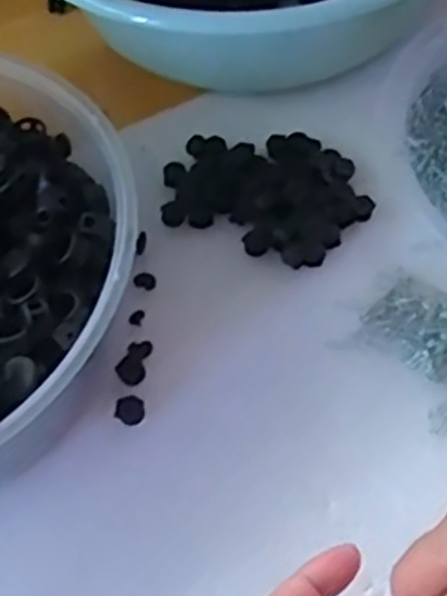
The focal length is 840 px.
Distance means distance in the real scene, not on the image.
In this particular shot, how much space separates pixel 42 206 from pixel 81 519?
15.1 centimetres

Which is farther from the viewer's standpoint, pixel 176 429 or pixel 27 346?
pixel 176 429

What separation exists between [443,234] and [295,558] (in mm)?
189

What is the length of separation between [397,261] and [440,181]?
0.058 meters

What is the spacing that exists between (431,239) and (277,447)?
5.65 inches

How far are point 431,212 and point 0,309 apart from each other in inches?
9.47

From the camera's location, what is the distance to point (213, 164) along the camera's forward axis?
0.505 metres

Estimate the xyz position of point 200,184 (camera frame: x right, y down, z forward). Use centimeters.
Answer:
(-1.4, -6.9, 50.1)

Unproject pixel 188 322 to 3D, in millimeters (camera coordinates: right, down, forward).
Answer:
(-19, 13, 460)

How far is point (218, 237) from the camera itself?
1.591ft

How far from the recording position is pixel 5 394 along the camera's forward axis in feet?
1.160

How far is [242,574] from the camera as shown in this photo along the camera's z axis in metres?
0.397

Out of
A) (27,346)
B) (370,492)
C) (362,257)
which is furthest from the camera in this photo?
(362,257)

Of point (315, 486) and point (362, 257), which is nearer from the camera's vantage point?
point (315, 486)

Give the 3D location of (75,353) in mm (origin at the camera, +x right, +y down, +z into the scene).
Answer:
(-62, 23, 358)

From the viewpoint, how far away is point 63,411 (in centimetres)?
43.0

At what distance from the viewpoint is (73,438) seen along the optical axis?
1.395 feet

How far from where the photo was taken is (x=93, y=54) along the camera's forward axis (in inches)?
24.37

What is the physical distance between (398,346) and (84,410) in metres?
0.165

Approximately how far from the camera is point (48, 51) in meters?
0.615

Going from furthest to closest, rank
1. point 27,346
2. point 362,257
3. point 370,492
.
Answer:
point 362,257
point 370,492
point 27,346

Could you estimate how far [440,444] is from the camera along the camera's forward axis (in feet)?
1.371
